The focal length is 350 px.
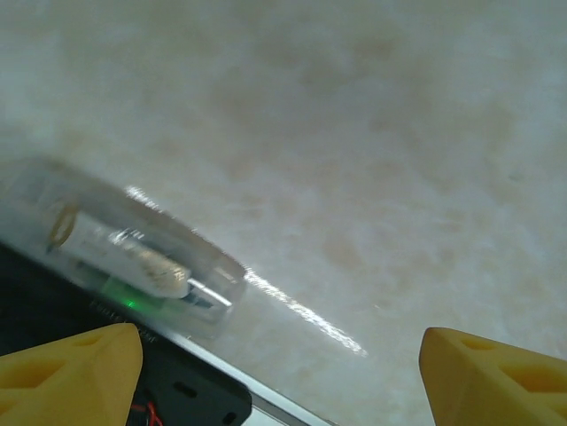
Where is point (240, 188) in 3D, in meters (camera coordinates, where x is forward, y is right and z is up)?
(0.189, -0.020, 0.015)

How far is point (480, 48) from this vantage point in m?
0.178

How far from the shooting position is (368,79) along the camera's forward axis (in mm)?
178

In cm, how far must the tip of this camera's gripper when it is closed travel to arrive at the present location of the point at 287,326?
12.5

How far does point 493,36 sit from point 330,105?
90mm

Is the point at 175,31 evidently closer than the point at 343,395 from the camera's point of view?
Yes

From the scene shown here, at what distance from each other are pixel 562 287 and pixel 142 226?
0.853 feet

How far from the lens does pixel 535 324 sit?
0.227 metres

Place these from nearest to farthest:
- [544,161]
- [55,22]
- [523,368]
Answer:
[523,368], [55,22], [544,161]

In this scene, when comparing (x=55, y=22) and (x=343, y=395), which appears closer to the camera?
(x=55, y=22)

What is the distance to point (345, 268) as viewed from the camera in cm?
20.6

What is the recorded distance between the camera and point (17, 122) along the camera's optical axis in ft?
0.564

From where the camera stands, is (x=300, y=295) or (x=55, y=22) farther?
(x=300, y=295)

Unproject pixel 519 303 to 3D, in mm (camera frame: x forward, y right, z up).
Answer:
(222, 156, -56)

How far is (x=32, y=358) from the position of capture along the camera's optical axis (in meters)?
0.072

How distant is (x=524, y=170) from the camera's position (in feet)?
0.650

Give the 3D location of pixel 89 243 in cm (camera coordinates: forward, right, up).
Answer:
(17.1, -9.3, -1.4)

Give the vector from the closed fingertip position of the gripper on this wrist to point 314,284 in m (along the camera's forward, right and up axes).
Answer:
(0.114, 0.021, -0.006)

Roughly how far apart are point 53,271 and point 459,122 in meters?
0.238

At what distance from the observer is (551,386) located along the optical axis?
0.068 metres

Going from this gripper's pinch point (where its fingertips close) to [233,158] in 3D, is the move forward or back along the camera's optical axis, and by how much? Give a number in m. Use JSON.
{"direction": "forward", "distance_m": 0.091}

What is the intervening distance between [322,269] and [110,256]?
115 mm

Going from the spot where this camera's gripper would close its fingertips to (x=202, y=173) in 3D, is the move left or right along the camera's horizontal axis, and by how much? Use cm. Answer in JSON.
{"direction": "left", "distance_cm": 4.1}

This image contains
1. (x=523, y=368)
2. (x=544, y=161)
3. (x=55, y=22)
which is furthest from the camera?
(x=544, y=161)

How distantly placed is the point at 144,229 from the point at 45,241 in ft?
0.167

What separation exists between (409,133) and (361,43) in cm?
5.3

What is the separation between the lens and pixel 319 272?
20.6 centimetres
